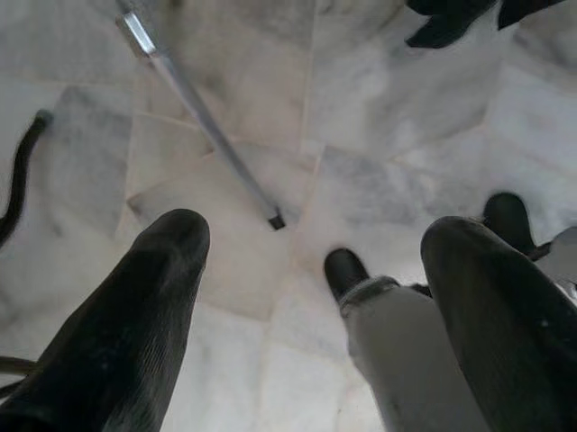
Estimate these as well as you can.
Measure the pale marble floor at 261,126 to the spot at pixel 301,418, straight line.

514 mm.

camera to the pale marble floor at 261,126 distance pls

640 mm.

Distance of the spot at pixel 287,193 from the lens?

636 mm.

How far off is the spot at pixel 321,276 from whoever took this picture?

630 mm.

What is the distance between the camera and the spot at pixel 383,213?

620 mm.

How much distance separates the camera from the spot at pixel 352,41?

626 mm.

